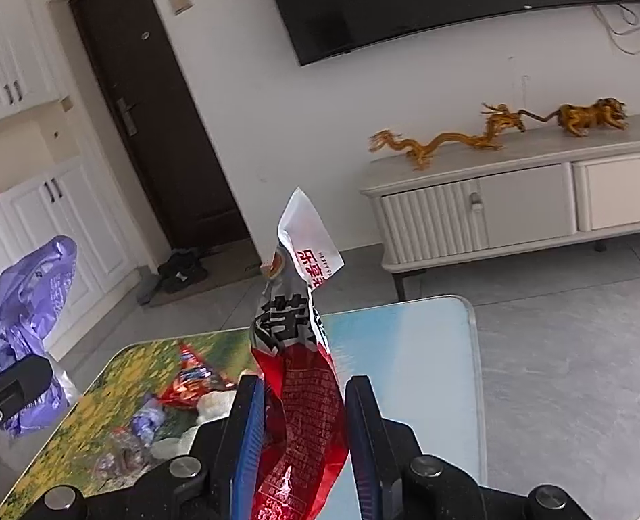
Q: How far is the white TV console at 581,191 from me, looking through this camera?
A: Approximately 1042 millimeters.
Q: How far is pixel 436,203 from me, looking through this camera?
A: Approximately 1177 millimeters.
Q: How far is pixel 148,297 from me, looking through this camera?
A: Approximately 2203 millimeters.
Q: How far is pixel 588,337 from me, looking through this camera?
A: Approximately 916 millimeters.
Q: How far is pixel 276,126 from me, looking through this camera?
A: Approximately 1499 millimeters.
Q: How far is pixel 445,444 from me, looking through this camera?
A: Approximately 308 millimeters.
